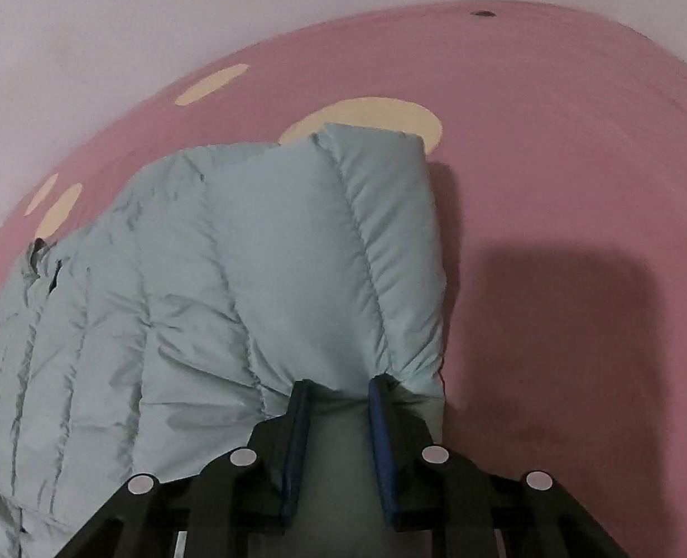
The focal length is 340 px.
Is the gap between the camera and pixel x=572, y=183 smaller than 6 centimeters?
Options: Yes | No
No
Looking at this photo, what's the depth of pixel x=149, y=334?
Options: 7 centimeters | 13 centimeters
13 centimeters
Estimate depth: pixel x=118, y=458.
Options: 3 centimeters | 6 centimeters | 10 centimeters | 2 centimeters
10 centimeters
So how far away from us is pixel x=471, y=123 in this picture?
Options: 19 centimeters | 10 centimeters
19 centimeters
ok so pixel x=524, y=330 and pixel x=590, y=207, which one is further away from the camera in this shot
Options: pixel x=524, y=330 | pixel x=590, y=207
pixel x=590, y=207
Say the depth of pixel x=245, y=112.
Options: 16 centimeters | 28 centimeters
28 centimeters
